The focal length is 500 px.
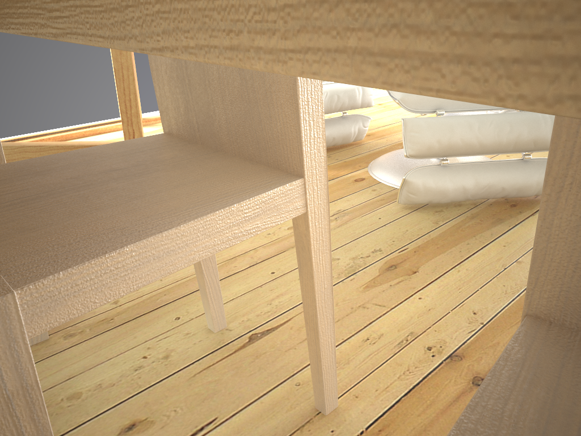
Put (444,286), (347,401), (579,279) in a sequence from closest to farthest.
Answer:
(579,279) → (347,401) → (444,286)

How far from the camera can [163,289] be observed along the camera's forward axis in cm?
123

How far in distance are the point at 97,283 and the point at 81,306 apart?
0.02m

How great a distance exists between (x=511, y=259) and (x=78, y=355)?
1070 mm

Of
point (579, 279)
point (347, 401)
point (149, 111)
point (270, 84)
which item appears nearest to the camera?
point (579, 279)

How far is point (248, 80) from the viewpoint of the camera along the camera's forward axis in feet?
2.16

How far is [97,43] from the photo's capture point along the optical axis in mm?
305

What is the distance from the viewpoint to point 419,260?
1337 millimetres

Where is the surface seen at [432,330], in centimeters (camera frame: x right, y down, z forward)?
(30, 27, 106)

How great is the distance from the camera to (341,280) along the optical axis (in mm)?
1251

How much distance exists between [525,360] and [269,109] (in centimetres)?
43

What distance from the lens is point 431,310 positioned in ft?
3.68

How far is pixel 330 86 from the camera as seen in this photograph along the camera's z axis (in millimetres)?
2161

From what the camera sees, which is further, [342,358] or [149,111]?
[149,111]

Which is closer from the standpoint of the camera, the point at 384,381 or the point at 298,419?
the point at 298,419

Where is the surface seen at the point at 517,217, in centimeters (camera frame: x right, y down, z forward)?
(71, 4, 158)

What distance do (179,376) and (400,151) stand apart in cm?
143

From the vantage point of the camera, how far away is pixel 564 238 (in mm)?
326

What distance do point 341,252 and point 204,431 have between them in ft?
2.20

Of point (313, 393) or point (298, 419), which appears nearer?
point (298, 419)

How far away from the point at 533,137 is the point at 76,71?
1.72m

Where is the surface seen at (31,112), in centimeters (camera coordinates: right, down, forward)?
(-109, -38, 211)

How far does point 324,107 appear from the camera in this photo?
2.13m
